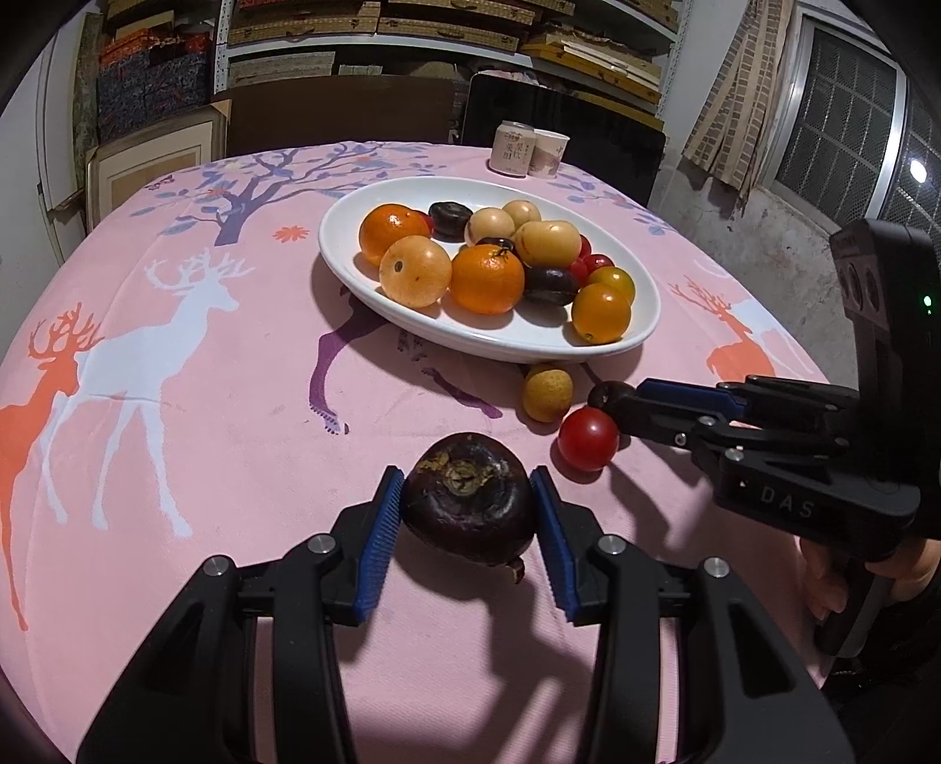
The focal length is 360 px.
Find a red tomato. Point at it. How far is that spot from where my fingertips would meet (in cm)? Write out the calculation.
Where the fingertips would meet: pixel (464, 481), depth ≈ 13.1 cm
Red tomato: pixel (589, 436), depth ≈ 15.3 cm
Forward = object depth - fingertip depth = 15.3 - 13.1 = 2.2 cm
Right of the fingertips ≈ 5.5 cm
Down from the fingertips ≈ -1.3 cm
Total distance = sqrt(forward^2 + right^2 + down^2) = sqrt(2.2^2 + 5.5^2 + (-1.3)^2) = 6.1 cm
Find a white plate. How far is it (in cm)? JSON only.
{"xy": [530, 322], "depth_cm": 22.6}
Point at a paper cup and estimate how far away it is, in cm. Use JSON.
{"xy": [550, 144], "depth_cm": 49.1}
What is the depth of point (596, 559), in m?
0.073
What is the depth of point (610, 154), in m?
1.277
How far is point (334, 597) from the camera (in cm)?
6.4
